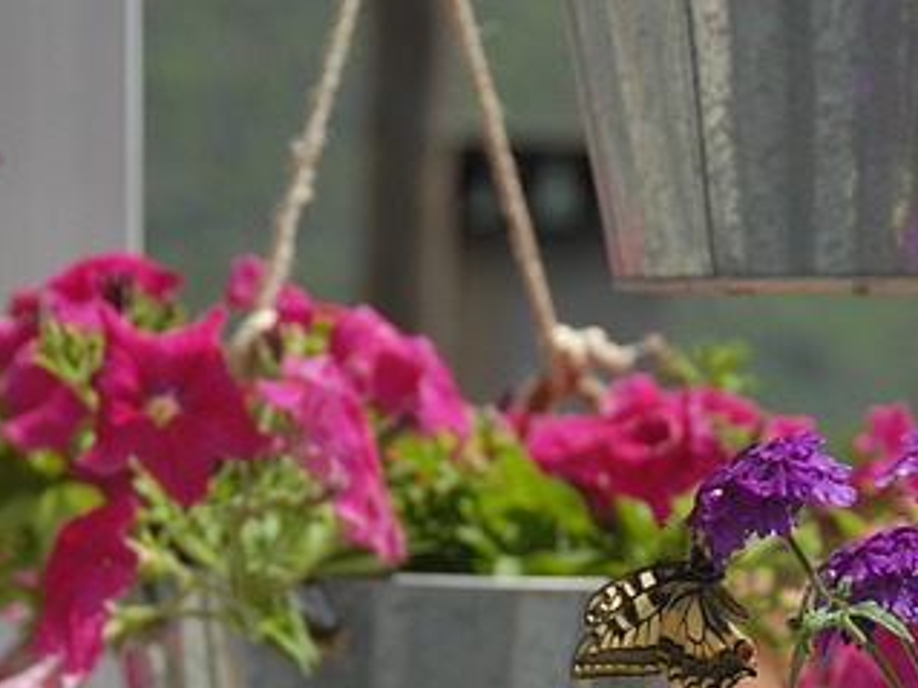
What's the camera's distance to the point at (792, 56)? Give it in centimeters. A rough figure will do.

The point at (792, 56) sits about 131 cm away.

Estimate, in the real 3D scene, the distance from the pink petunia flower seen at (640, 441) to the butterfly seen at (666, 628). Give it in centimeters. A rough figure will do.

Just about 34 cm.

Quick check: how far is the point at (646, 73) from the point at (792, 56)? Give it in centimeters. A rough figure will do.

Around 6 cm, point to point.

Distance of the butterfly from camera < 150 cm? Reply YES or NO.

YES.

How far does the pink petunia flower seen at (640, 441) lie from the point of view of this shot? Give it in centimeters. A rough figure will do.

149 cm, roughly.

